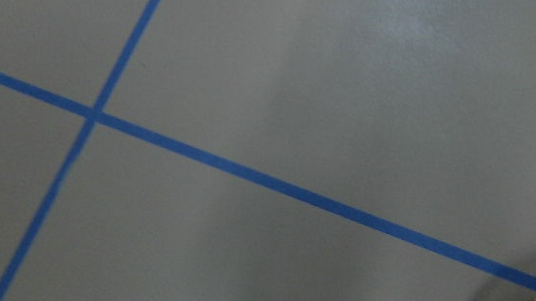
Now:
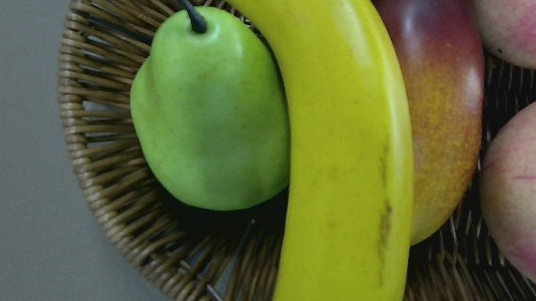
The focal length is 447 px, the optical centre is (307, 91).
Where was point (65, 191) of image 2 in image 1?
out of view
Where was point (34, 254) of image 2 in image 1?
out of view
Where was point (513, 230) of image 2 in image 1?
out of view
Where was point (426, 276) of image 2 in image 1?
out of view
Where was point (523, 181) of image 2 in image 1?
out of view
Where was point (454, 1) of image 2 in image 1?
out of view
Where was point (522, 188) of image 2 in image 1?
out of view
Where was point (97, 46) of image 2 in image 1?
out of view
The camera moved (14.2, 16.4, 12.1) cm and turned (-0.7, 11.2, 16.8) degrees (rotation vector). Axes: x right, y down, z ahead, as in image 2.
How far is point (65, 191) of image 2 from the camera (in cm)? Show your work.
In image 1: out of view, so can't triangulate
Depth ≈ 20.6 cm
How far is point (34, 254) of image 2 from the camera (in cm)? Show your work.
In image 1: out of view, so can't triangulate
Depth ≈ 19.9 cm
